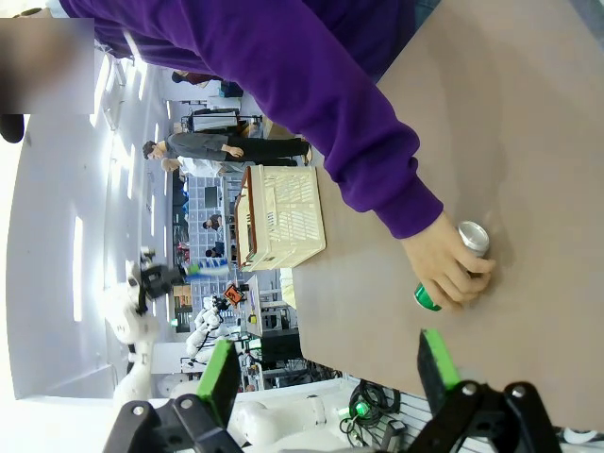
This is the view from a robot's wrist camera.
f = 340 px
Out of the spot at pixel (481,280) and the spot at pixel (260,419), which is closer in?
Answer: the spot at pixel (481,280)
Measured from the camera, is the spot at pixel (357,155) farther than the spot at pixel (82,235)? Yes or no?
Answer: no
Depth estimate for the spot at pixel (458,58), please. [m]
Answer: 0.382 m
Find the distance between the spot at pixel (68,243) and the camera. [m]
Answer: 2.770 m
How far away does the spot at pixel (462,71) sit from the point where this was shot in m?
Answer: 0.378 m
